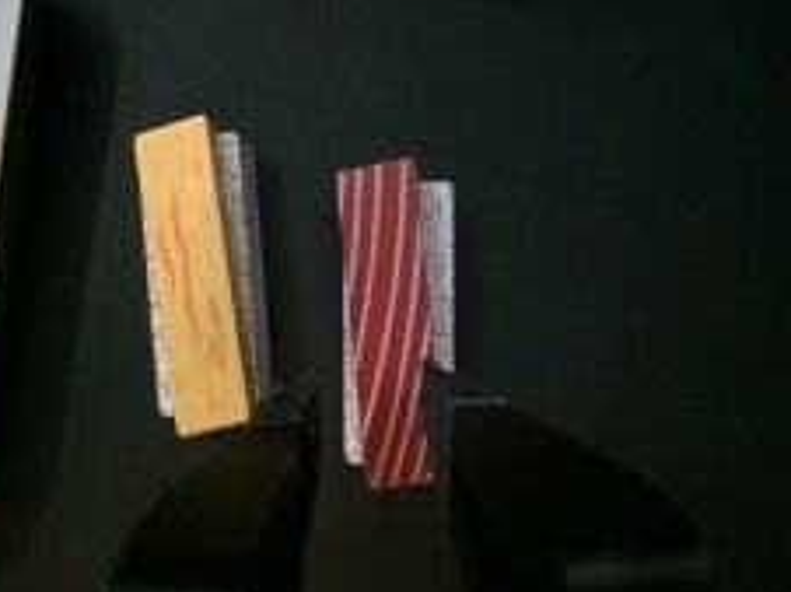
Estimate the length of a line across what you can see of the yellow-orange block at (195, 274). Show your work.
True span ≈ 2.4 cm
Edges: (157, 280), (229, 270)
Span in pixels = √((229 - 157)² + (280 - 270)²) = 73 px
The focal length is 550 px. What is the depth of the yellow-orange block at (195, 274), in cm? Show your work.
Distance from the camera = focal length × true span / span in pixels = 550 × 2.4 / 73 = 18.1 cm
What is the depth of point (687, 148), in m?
0.181
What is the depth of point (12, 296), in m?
0.221
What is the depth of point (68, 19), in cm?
21.3
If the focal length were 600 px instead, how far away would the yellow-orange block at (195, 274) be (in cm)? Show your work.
Distance from the camera = focal length × true span / span in pixels = 600 × 2.4 / 73 = 19.7 cm
